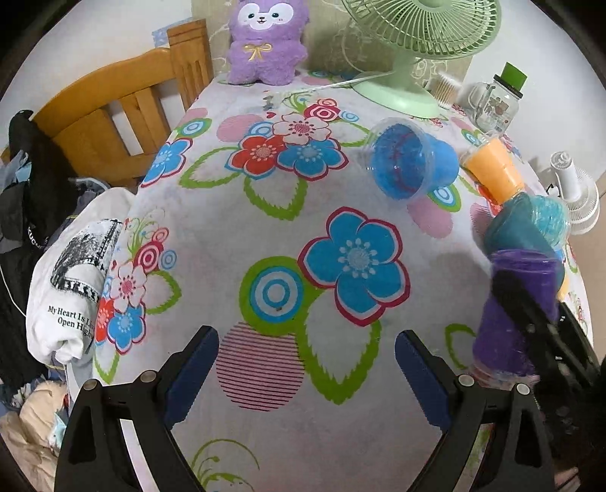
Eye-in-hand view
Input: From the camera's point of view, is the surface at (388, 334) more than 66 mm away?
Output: yes
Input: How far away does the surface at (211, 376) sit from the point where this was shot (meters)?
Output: 0.130 m
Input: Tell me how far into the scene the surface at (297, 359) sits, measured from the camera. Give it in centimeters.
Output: 14.0 cm
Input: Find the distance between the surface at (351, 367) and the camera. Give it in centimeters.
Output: 13.9 cm
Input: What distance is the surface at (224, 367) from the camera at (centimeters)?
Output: 13.4 cm
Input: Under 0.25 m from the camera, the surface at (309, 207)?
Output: yes
